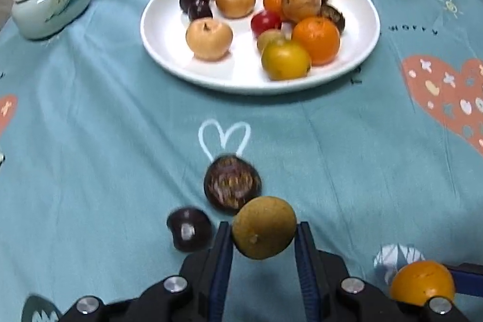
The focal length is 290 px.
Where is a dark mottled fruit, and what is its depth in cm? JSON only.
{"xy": [233, 184], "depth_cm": 19.9}
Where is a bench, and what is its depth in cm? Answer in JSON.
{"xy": [96, 139], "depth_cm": 23.4}
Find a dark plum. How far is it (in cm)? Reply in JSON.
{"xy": [190, 228], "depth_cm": 18.1}
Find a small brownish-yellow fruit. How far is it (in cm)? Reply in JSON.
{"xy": [264, 228], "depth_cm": 11.1}
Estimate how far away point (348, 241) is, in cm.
19.7
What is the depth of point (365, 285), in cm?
7.6
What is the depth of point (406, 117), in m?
0.246
